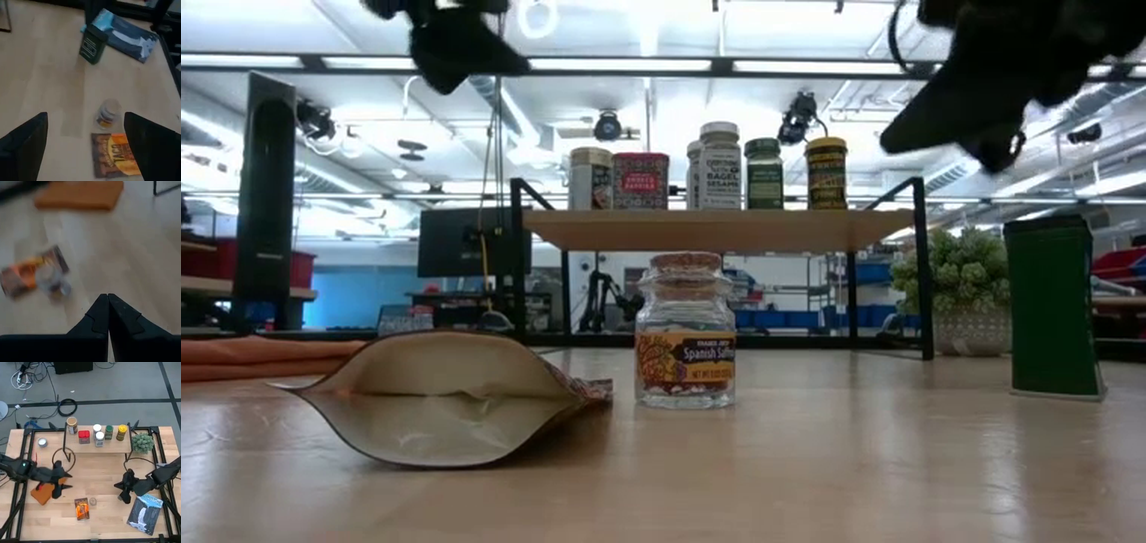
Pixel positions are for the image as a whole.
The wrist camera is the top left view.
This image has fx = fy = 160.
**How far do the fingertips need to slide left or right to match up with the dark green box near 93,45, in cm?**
Best guess: 3.9 cm right.

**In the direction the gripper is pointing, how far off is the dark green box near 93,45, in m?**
Estimated 0.308 m.

